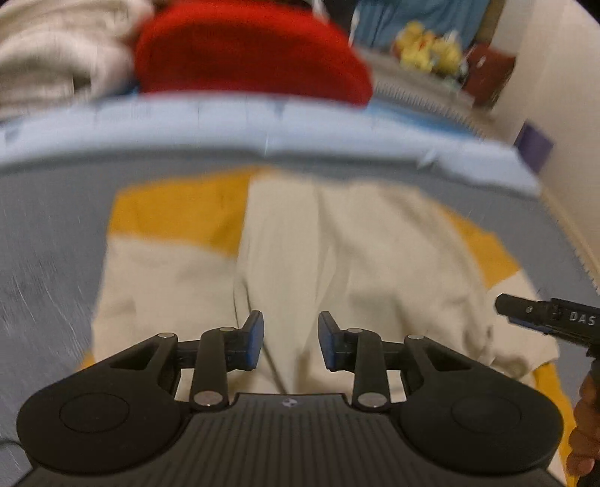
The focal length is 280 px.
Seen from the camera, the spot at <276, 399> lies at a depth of 0.06 metres.
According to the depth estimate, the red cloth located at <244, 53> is 0.46 metres from the camera.
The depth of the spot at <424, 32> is 0.96 metres.
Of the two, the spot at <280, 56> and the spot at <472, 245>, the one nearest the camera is the spot at <472, 245>.
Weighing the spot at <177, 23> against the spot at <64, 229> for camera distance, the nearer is the spot at <64, 229>.
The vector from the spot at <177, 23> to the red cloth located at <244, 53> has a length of 0.16 metres.
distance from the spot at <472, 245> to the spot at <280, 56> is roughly 0.52 metres
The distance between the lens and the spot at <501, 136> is 1.09 metres.
